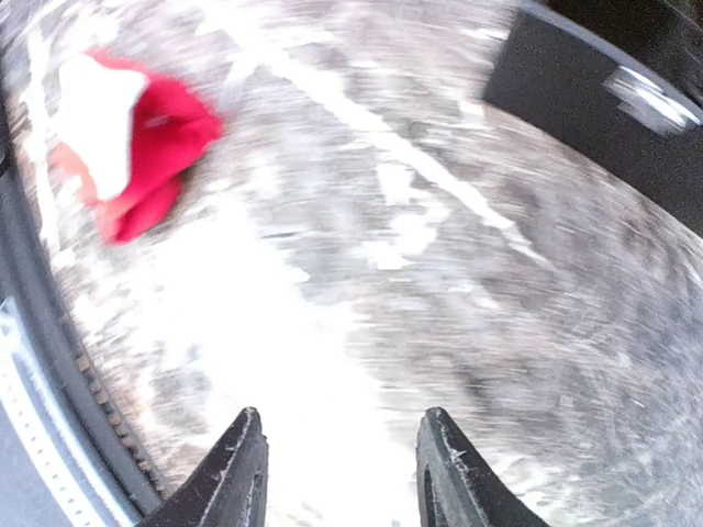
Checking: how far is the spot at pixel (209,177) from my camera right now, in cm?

That's 18.8 centimeters.

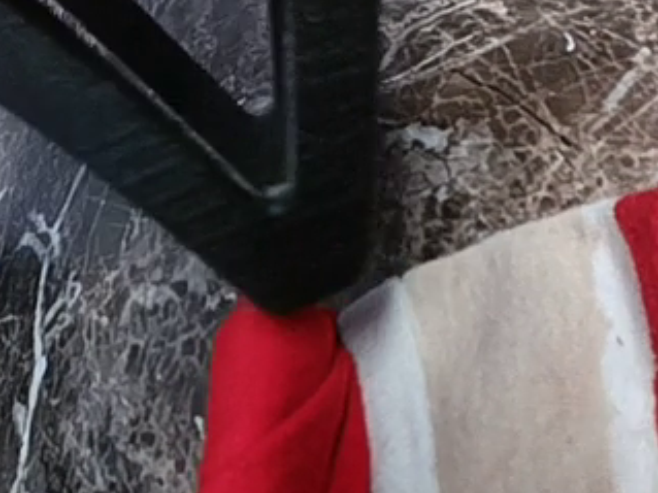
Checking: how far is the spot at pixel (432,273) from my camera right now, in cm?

That's 10.8 centimeters.

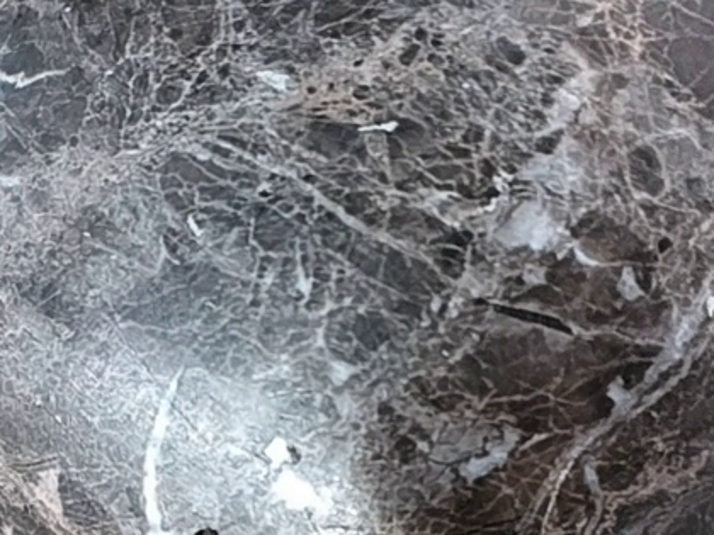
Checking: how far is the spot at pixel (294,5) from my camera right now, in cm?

That's 13.5 centimeters.

